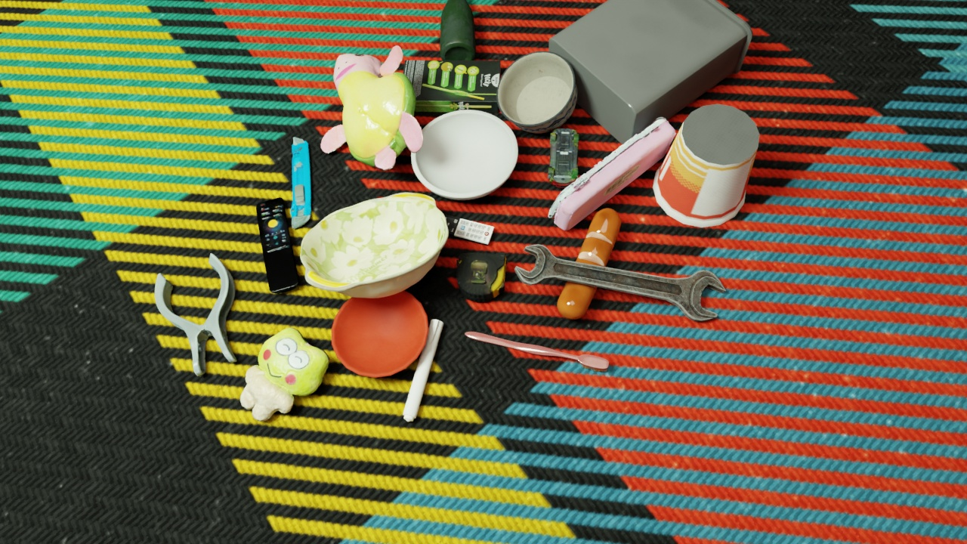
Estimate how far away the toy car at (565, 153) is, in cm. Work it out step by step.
Edges: (563, 128), (563, 186)
Physical span across the view ~ 8.2 cm
Apparent span = 186 - 128 = 58 px
Focal length ~ 690 px
Distance = focal length * physical span / apparent span = 690 * 8.2 / 58 = 97.6 cm
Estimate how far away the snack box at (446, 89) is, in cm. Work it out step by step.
Edges: (403, 72), (500, 73)
Physical span across the view ~ 14.8 cm
Apparent span = sqrt((500 - 403)**2 + (73 - 72)**2) = 97 px
Distance = focal length * physical span / apparent span = 690 * 14.8 / 97 = 105.3 cm
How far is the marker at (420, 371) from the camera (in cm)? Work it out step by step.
Edges: (437, 319), (407, 422)
Physical span across the view ~ 13.3 cm
Apparent span = sqrt((437 - 407)**2 + (422 - 319)**2) = 107 px
Distance = focal length * physical span / apparent span = 690 * 13.3 / 107 = 85.8 cm
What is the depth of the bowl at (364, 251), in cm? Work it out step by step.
Edges: (302, 265), (446, 226)
Physical span across the view ~ 19.2 cm
Apparent span = sqrt((446 - 302)**2 + (265 - 226)**2) = 149 px
Distance = focal length * physical span / apparent span = 690 * 19.2 / 149 = 88.9 cm
